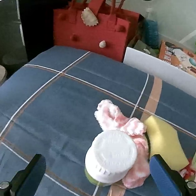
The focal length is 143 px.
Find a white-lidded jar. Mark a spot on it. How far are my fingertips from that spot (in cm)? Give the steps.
Where the fingertips would meet: pixel (96, 154), depth: about 13.1 cm
White-lidded jar: pixel (111, 155), depth: about 14.1 cm
Ahead = object depth - fingertip depth = 14.1 - 13.1 = 1.0 cm
Right of the fingertips: about 1.5 cm
Down from the fingertips: about 0.4 cm
Straight-line distance = sqrt(ahead^2 + right^2 + down^2) = sqrt(1.0^2 + 1.5^2 + 0.4^2) = 1.8 cm
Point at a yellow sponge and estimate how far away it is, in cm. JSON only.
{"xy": [164, 141], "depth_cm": 19.7}
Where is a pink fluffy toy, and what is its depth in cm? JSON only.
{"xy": [116, 118], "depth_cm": 24.3}
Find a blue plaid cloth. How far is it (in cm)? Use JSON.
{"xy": [56, 106], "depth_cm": 28.0}
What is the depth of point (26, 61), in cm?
50.7
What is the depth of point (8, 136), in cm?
23.0
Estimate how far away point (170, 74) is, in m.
0.391
